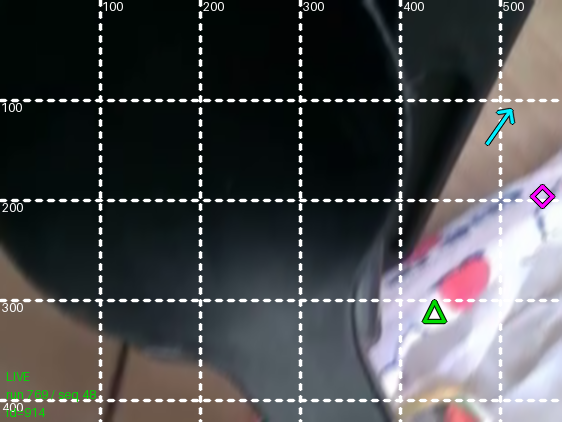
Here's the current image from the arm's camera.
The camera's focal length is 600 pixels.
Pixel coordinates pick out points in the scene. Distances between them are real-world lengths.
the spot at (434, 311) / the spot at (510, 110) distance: 14.9 cm.
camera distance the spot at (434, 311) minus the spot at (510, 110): -8.3 cm.
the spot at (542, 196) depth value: 27.7 cm.
